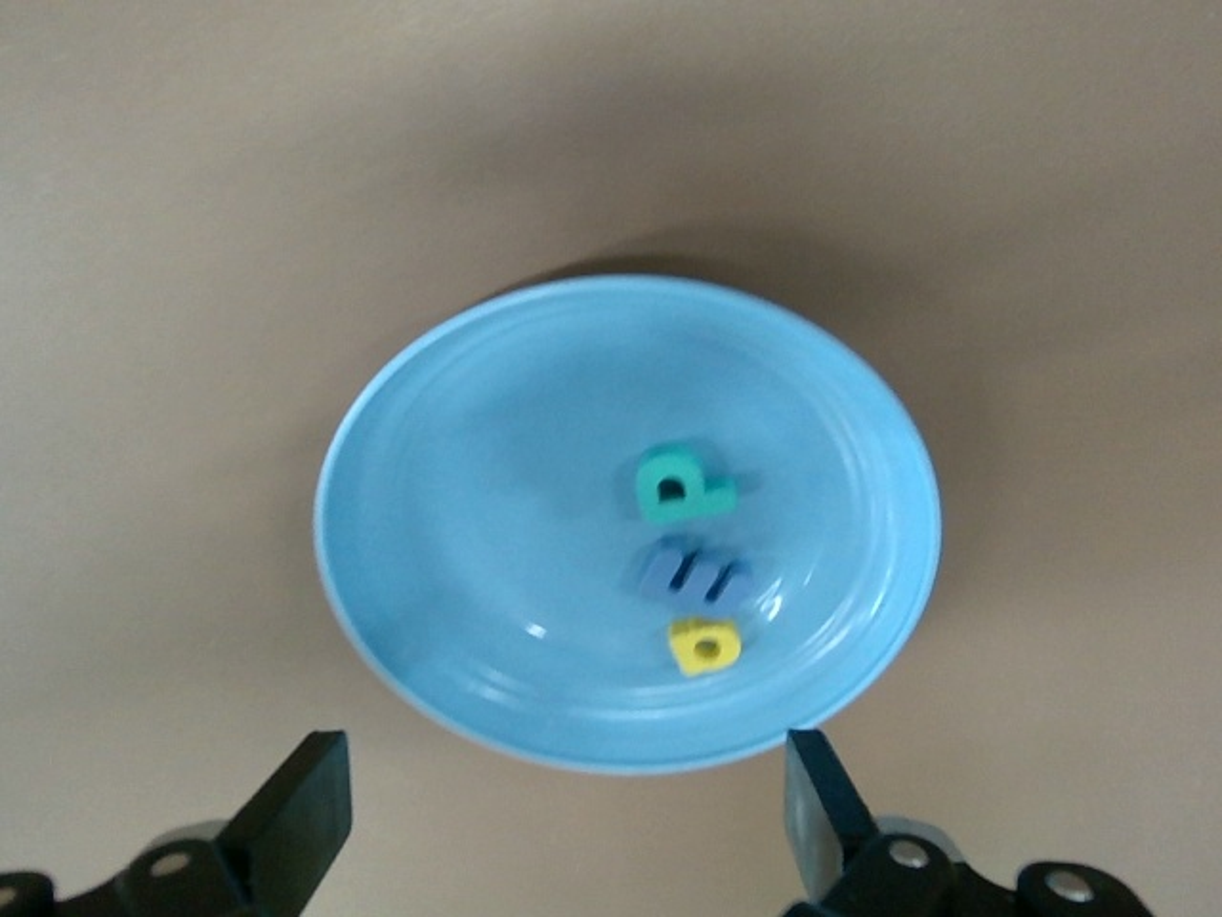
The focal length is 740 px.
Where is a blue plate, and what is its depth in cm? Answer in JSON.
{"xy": [384, 575], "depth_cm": 25.2}
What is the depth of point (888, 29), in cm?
18.0
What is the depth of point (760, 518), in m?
0.246
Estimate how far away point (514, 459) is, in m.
0.238
